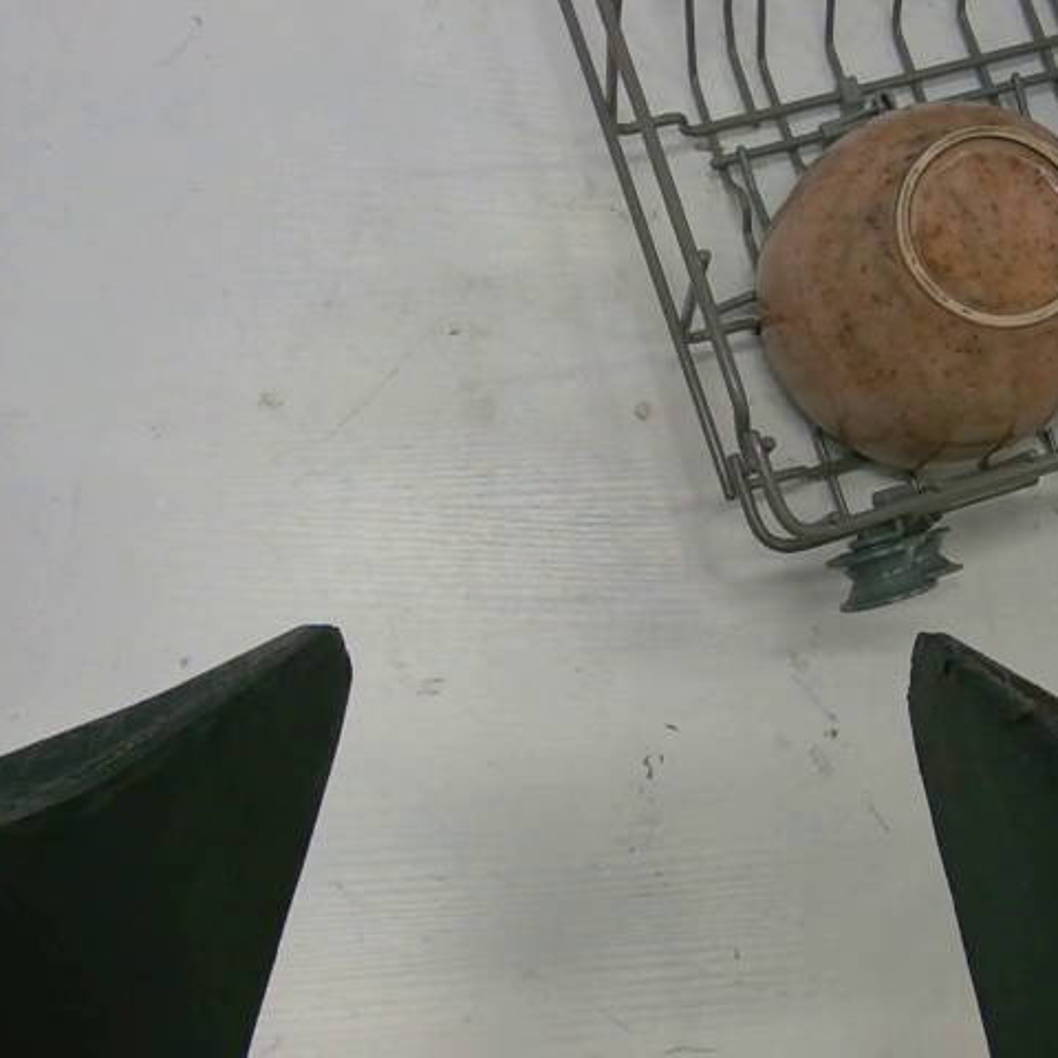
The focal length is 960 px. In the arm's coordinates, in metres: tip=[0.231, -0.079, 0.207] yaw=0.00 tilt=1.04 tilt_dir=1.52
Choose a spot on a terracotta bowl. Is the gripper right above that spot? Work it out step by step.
Terracotta bowl: at (940, 296)
Spot straight below the gripper: (598, 671)
Gap right in the image ≈ 0.100 m
Gap up in the image ≈ 0.112 m
Image right, in the arm's axes = (cos(yaw), sin(yaw)) = (cos(0.00), sin(0.00)) = (1.000, 0.000)
Image up, in the arm's axes = (-sin(yaw), cos(yaw)) = (0.000, 1.000)
Move = gap right × image right + gap up × image up = 0.100 × (1.000, 0.000) + 0.112 × (0.000, 1.000) = (0.100, 0.112) m
New position = tip + move = (0.231, -0.079) + (0.100, 0.112) = (0.331, 0.033) m
Length of the move = √(0.100² + 0.112²) = 0.150 m
Lined up (within 0.02 m)? 0.150 ≥ 0.02, so no
